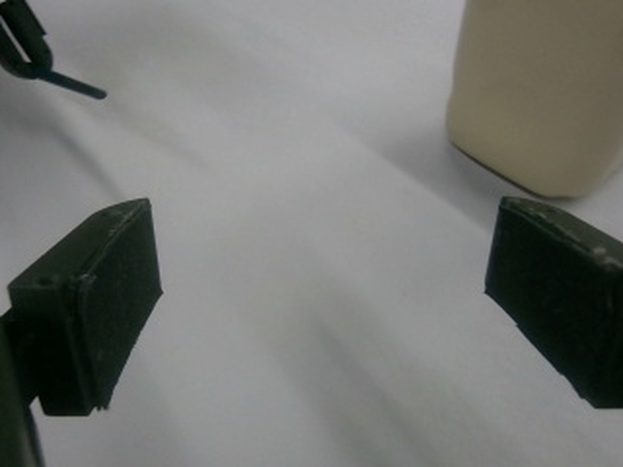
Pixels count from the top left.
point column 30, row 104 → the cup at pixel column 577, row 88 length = 32.4 centimetres
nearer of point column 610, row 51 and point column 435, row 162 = point column 610, row 51
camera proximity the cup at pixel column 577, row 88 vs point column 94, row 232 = point column 94, row 232
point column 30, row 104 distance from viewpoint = 28.6 centimetres
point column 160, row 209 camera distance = 21.7 centimetres
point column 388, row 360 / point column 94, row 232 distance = 11.7 centimetres
